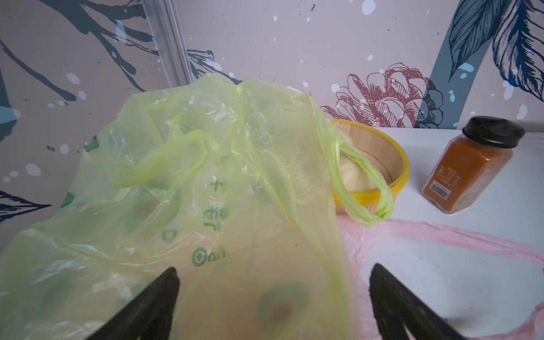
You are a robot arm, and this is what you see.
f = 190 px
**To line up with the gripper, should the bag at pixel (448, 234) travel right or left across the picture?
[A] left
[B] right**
A

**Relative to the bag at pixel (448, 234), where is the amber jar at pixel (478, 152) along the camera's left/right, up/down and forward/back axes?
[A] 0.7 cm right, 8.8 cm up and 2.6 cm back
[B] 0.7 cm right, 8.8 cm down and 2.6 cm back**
A

